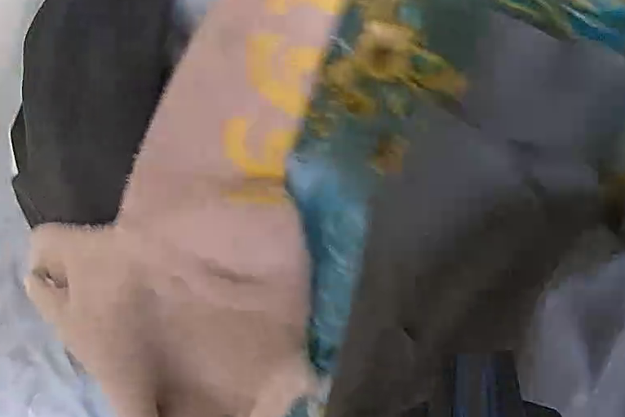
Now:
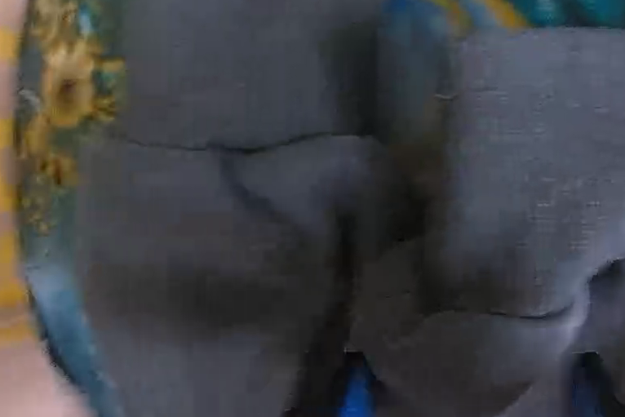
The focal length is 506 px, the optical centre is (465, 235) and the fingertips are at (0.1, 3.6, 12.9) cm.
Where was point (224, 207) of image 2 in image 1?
[510, 178]
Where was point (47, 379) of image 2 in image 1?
[288, 239]
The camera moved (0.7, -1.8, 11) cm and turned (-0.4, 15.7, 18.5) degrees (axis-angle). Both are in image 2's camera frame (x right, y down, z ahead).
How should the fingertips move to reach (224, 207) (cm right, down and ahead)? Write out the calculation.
Match in image 1: (510, 178)
Lens distortion: too large to triangulate
Depth by eye ≈ 12.8 cm
Right of the camera ≈ -6.7 cm
Down from the camera ≈ -0.8 cm
From the fingertips = (right, down, depth) - fingertips = (-6.7, -0.8, 12.8) - (0.1, 3.6, 12.9) = (-6.8, -4.4, -0.1) cm
Would the fingertips close on that exact spot? no
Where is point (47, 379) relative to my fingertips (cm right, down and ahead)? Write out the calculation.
Match in image 1: (288, 239)
Lens distortion: too large to triangulate
Depth by eye ≈ 18.7 cm
Right of the camera ≈ -21.8 cm
Down from the camera ≈ 7.5 cm
From the fingertips = (right, down, depth) - fingertips = (-21.8, 7.5, 18.7) - (0.1, 3.6, 12.9) = (-21.9, 3.9, 5.8) cm
Would the fingertips close on that exact spot? no
